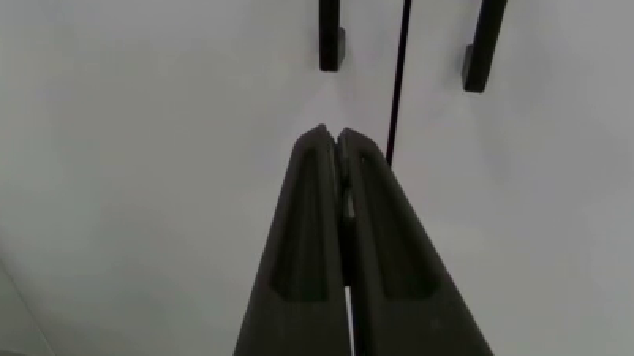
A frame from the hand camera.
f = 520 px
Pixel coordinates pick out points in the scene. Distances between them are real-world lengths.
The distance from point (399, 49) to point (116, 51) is 180 millimetres.
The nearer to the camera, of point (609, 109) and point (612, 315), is point (609, 109).
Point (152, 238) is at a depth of 441 millimetres.
